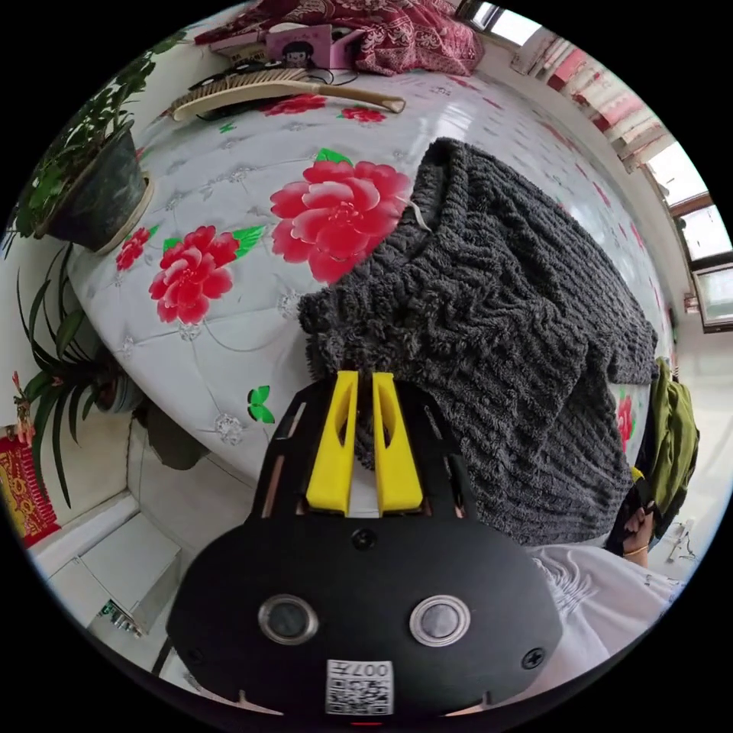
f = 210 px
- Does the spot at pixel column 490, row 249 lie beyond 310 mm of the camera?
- no
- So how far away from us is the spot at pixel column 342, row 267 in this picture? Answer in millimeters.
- 208 mm
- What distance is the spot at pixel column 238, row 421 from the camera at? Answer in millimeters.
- 185 mm
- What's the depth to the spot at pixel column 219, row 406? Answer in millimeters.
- 183 mm
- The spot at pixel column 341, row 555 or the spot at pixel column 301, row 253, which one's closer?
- the spot at pixel column 341, row 555
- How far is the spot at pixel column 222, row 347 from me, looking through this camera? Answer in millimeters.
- 186 mm
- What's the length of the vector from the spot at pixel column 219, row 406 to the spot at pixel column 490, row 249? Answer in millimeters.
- 330 mm
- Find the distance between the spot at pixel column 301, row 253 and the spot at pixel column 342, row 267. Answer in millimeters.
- 48 mm
